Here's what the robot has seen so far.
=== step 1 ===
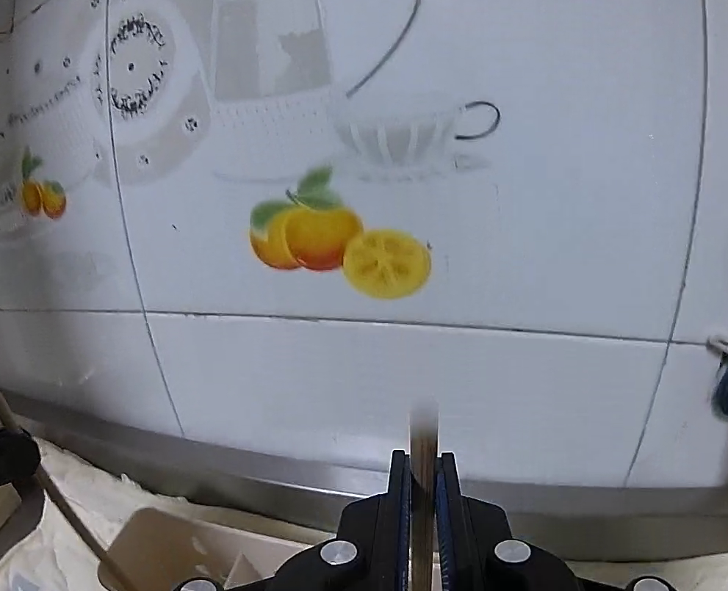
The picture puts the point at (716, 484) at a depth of 21.8 centimeters.
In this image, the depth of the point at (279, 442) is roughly 30.1 centimeters.
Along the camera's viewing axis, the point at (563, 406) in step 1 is 23.2 centimeters out.
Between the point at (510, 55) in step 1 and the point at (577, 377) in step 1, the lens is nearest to the point at (510, 55) in step 1.
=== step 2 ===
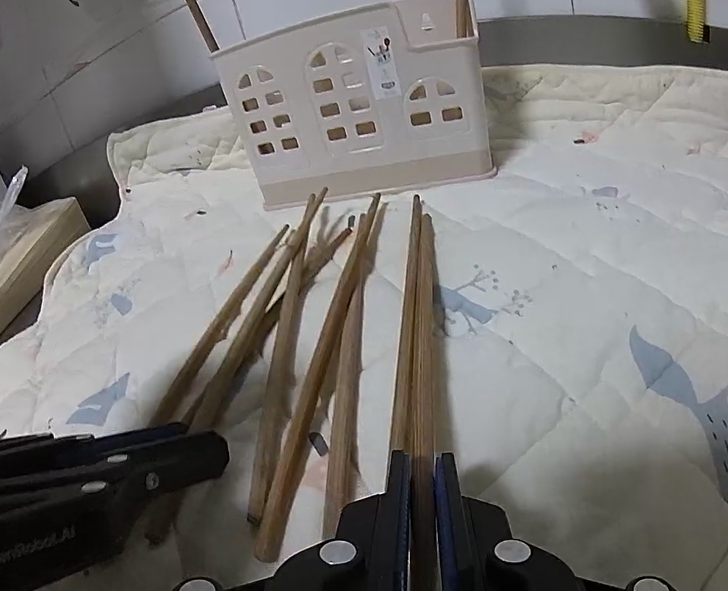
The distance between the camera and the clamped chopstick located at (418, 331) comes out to 18.8 centimeters.
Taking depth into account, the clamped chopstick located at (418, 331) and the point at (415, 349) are 0.9 centimeters apart.
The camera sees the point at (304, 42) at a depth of 27.4 centimeters.
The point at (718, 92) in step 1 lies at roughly 14.7 centimeters from the camera.
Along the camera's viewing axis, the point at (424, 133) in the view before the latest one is 19.9 centimeters out.
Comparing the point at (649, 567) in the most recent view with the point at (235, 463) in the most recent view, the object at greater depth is the point at (235, 463) in the most recent view.
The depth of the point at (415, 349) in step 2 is 18.3 centimeters.
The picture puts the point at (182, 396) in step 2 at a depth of 20.7 centimeters.
